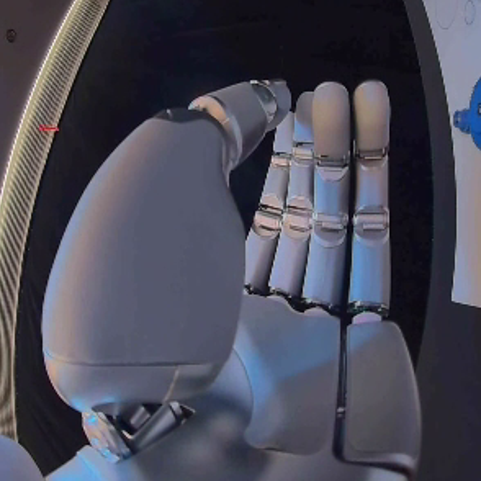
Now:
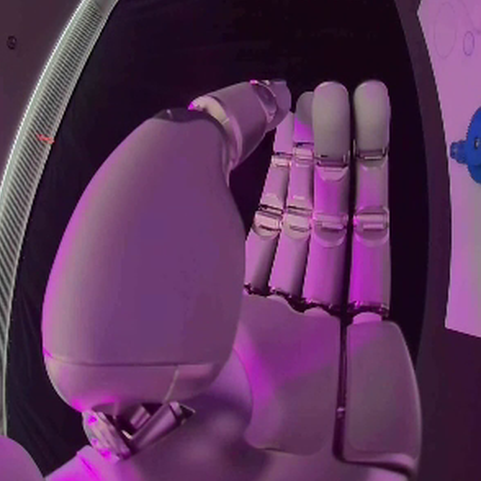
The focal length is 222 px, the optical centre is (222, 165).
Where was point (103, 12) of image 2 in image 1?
[102, 1]
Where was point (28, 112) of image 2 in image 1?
[29, 104]
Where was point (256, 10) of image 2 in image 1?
out of view
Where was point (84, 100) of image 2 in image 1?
[85, 89]
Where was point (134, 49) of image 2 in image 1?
[134, 36]
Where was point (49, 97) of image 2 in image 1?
[50, 88]
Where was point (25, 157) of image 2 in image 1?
[27, 150]
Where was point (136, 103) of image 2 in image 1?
[137, 90]
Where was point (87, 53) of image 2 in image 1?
[87, 42]
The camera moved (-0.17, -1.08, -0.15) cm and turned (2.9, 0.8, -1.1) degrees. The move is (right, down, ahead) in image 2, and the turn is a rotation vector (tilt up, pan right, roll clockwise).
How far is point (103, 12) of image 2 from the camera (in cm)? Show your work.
Match in image 1: (102, 1)
Lens distortion: too large to triangulate
Depth ≈ 171.6 cm
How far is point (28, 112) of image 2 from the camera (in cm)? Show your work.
Match in image 1: (29, 104)
Lens distortion: too large to triangulate
Depth ≈ 128.1 cm
